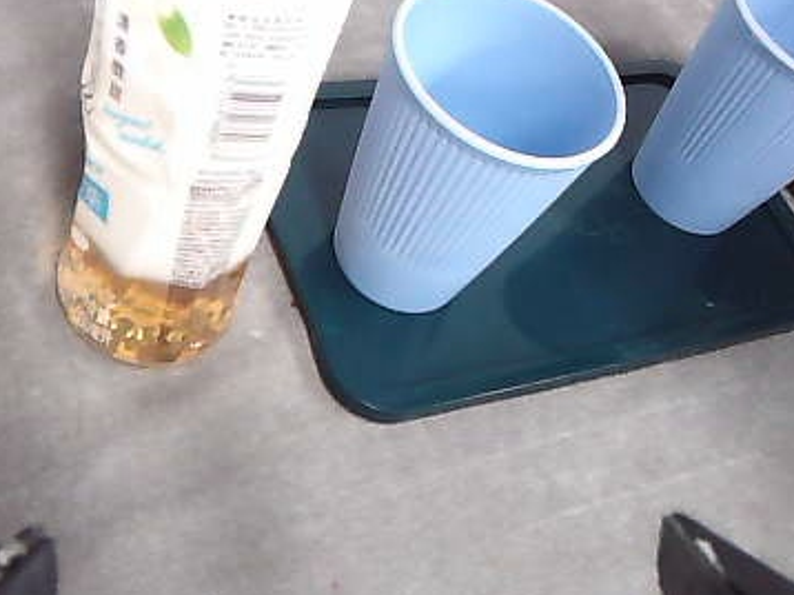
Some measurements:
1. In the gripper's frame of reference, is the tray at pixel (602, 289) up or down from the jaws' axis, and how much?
Down 0.075 metres.
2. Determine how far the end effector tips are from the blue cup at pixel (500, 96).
0.281 metres.
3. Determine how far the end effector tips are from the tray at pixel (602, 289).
0.332 metres.
